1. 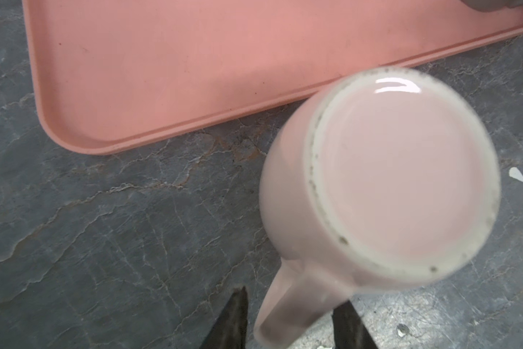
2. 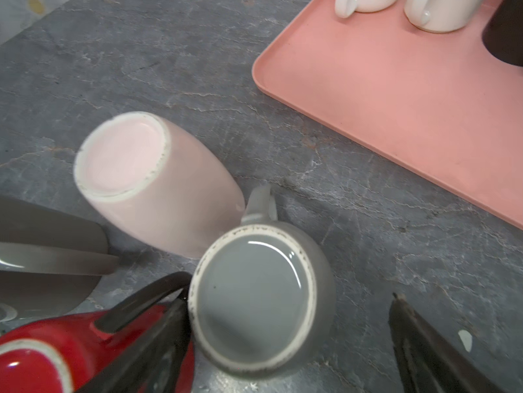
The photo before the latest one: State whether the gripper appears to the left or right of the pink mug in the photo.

left

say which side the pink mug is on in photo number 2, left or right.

left

